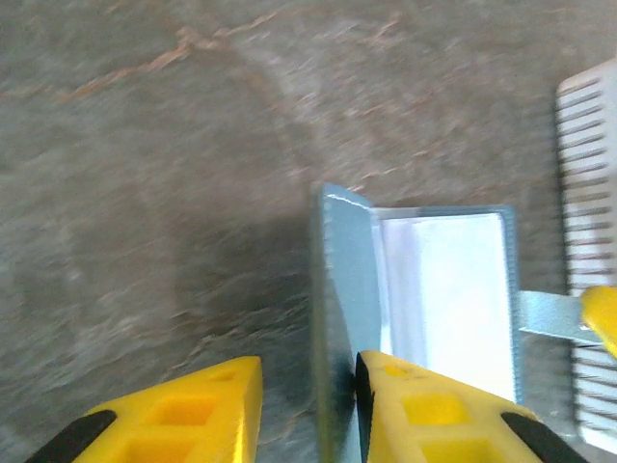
Q1. Can you tell how far the point at x=37, y=260 is from the camera?
[a] 0.044 metres
[b] 0.088 metres
[c] 0.176 metres
A1. b

Q2. Can you tell how far the point at x=544, y=221 is from the camera?
[a] 0.403 metres
[b] 0.244 metres
[c] 1.100 metres
[d] 0.666 metres
A2. b

Q3. Can you tell how far the point at x=517, y=91 is from the camera?
[a] 0.238 metres
[b] 0.094 metres
[c] 0.059 metres
[d] 0.150 metres
A3. a

Q4. Can you tell how far the point at x=406, y=244 is from the camera?
[a] 0.152 metres
[b] 0.073 metres
[c] 0.317 metres
[d] 0.035 metres
A4. a

Q5. Can you tell how far the point at x=354, y=94 is from the camera?
[a] 0.070 metres
[b] 0.153 metres
A5. b

Q6. Can you tell how far the point at x=196, y=415 is from the camera?
[a] 0.122 metres
[b] 0.073 metres
A6. b

Q7. depth from camera for the point at x=250, y=142
[a] 0.124 metres
[b] 0.192 metres
A7. a

Q8. Find the distance between the point at x=354, y=94 and the point at x=37, y=260.
[a] 0.784 metres
[b] 0.423 metres
[c] 0.123 metres
[d] 0.228 metres
A8. c

